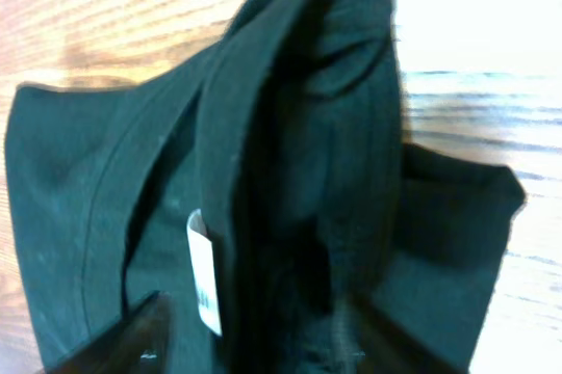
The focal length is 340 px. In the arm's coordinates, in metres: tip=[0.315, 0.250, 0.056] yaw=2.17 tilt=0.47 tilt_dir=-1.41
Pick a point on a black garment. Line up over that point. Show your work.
Black garment: pixel (283, 89)
Spot straight below the gripper: (293, 258)
Offset right in the picture: about -0.009 m
Offset up in the picture: about 0.061 m
Picture right, in the arm's axes = (cos(yaw), sin(yaw)) = (cos(2.17), sin(2.17)) = (-0.564, 0.826)
Picture up, in the arm's axes = (-sin(yaw), cos(yaw)) = (-0.826, -0.564)
Move = offset right * picture right + offset up * picture up = -0.009 * (-0.564, 0.826) + 0.061 * (-0.826, -0.564) = (-0.045, -0.042) m
New position = tip + move = (0.315, 0.250) + (-0.045, -0.042) = (0.270, 0.208) m
Distance to move = sqrt((-0.045)^2 + (-0.042)^2) = 0.062 m
Lined up to begin with (within 0.02 m)? 0.062 >= 0.02, so no
